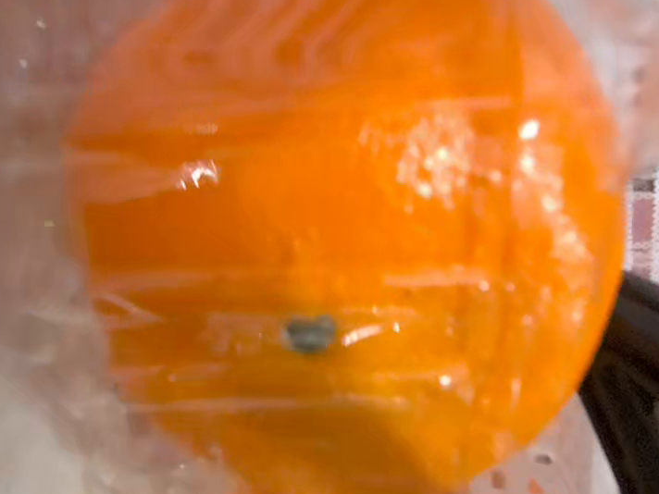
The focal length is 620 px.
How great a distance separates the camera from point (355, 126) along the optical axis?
0.228ft

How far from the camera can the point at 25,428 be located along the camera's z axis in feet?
0.440

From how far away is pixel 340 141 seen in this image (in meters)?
0.070

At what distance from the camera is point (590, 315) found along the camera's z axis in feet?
0.259

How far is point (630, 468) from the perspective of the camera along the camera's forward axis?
0.398 ft

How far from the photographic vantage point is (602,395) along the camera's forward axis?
0.125m

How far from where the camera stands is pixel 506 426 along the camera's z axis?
0.079 metres
